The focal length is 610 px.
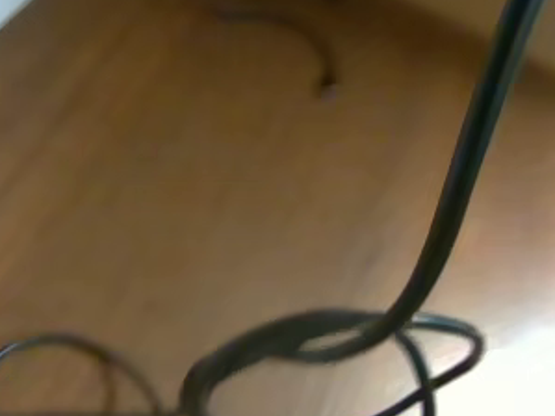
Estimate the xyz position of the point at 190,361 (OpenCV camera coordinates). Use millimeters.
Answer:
(-66, 115, 449)

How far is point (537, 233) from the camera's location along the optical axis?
0.637 m

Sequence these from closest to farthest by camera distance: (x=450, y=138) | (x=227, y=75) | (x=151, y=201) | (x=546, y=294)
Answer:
(x=151, y=201)
(x=546, y=294)
(x=227, y=75)
(x=450, y=138)

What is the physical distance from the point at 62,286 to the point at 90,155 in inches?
5.19

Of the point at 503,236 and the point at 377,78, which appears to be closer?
the point at 503,236

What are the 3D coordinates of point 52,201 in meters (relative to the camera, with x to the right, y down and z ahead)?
(-0.185, -0.005, 0.496)

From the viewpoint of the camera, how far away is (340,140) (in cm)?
63.3

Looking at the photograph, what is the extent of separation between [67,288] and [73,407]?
9.2cm

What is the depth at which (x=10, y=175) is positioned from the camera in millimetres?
499

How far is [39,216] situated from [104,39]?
0.224 m

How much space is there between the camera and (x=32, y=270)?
456 millimetres

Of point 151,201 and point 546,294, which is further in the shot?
point 546,294

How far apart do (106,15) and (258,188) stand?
25.6 centimetres

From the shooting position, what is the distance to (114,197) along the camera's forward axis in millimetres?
514

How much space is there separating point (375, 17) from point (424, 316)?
16.52 inches

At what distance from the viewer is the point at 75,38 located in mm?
611

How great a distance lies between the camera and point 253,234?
53.2 cm

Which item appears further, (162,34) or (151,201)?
(162,34)

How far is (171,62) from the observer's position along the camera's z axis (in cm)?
62.9

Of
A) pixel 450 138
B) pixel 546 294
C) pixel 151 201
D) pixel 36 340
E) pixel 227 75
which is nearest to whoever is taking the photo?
pixel 36 340

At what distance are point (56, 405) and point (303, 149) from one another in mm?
333

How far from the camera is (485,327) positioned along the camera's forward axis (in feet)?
1.786

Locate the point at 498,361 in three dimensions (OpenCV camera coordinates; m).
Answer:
(0.196, 0.136, 0.526)
